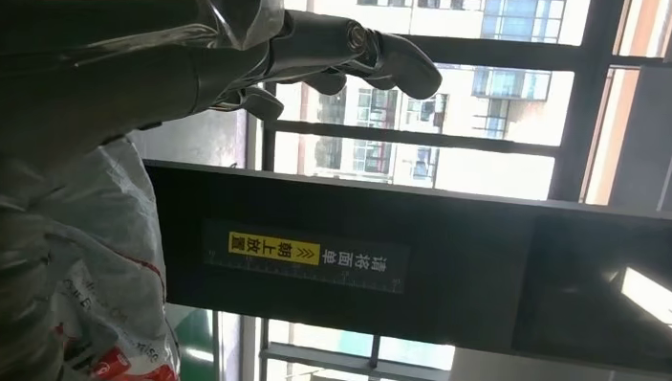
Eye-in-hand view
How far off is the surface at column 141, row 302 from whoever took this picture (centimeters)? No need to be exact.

23 centimeters

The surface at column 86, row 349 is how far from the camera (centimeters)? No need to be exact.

21 centimeters

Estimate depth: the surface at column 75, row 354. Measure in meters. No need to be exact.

0.21 meters

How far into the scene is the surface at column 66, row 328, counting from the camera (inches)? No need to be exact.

8 inches

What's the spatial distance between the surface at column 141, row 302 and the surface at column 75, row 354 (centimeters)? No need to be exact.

4 centimeters

